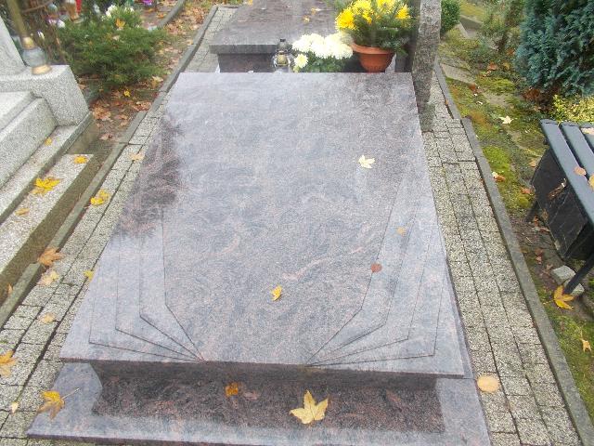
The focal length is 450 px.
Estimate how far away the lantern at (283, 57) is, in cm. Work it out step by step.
Endpoints: (285, 38), (281, 71)
Physical size ≈ 18.7 cm
Size in pixels = sqrt((285 - 281)^2 + (71 - 38)^2) = 33 px
Distance from the camera = focal length * physical size / size in pixels = 450 * 18.7 / 33 = 255.0 cm
